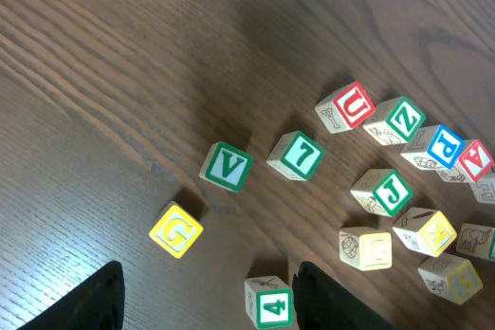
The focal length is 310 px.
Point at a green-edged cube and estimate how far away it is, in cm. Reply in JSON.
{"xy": [296, 155], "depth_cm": 24.4}
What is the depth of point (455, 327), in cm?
30.3
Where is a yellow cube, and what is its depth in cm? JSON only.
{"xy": [176, 231], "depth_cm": 22.9}
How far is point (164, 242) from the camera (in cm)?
22.7
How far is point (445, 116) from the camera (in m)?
0.302
